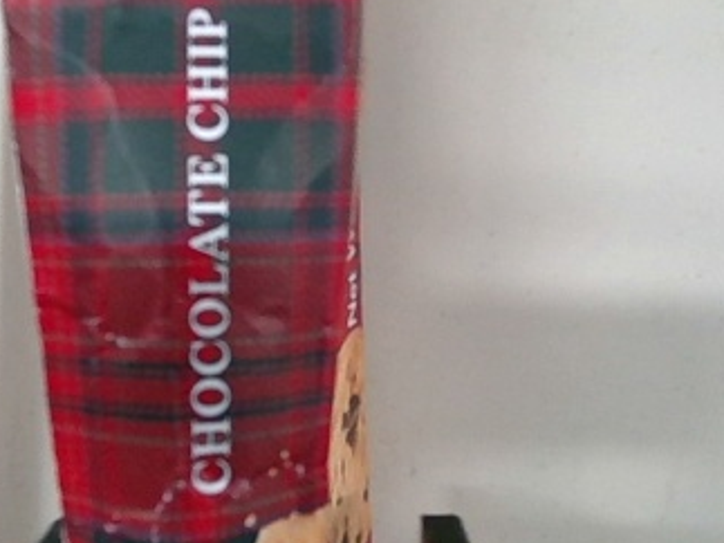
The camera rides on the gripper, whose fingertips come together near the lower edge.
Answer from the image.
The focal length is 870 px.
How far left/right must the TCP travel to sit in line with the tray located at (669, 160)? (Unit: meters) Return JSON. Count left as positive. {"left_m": -0.089}
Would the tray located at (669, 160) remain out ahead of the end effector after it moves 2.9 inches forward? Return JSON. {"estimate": false}
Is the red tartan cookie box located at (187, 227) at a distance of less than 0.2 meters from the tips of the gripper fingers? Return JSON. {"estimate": true}
